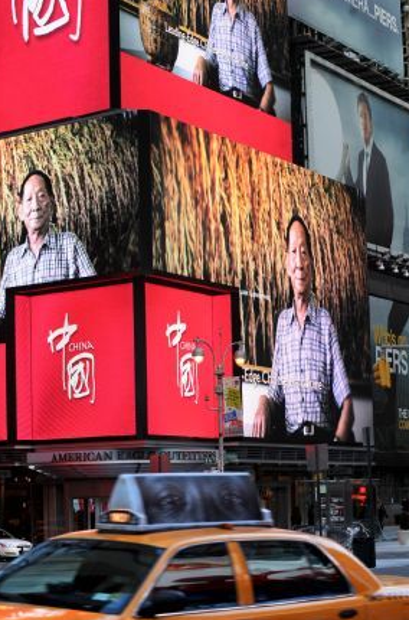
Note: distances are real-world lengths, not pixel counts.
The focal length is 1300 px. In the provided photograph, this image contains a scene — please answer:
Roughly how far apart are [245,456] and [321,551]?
2087 inches

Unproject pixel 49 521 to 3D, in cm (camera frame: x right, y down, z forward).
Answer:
(-696, 948, 5849)

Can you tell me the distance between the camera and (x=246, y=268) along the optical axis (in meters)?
62.2

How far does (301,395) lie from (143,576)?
57644 millimetres

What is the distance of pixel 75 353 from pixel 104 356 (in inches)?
70.5

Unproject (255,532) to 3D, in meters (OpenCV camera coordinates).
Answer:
(0.38, 1.66, 9.73)

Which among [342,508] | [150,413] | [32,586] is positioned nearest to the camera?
[32,586]

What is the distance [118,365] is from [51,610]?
4679cm

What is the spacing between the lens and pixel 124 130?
56.0 metres

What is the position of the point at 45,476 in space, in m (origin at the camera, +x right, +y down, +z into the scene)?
(-7.28, 7.61, 59.42)

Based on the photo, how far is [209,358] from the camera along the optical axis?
58910 millimetres

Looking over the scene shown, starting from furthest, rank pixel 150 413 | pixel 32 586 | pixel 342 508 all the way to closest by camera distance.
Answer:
pixel 150 413 → pixel 342 508 → pixel 32 586

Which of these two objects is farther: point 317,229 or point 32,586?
point 317,229

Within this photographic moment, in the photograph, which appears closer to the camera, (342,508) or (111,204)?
(342,508)

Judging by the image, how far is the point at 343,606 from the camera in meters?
9.86

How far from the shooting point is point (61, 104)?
6132cm

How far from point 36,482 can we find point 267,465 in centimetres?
1256

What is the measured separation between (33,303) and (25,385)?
3766mm

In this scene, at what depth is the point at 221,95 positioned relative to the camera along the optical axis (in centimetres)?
6756

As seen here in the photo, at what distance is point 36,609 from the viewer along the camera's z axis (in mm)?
8931

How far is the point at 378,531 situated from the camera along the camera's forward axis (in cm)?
6202

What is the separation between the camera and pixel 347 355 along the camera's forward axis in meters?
70.4

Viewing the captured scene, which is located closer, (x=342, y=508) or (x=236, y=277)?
(x=342, y=508)
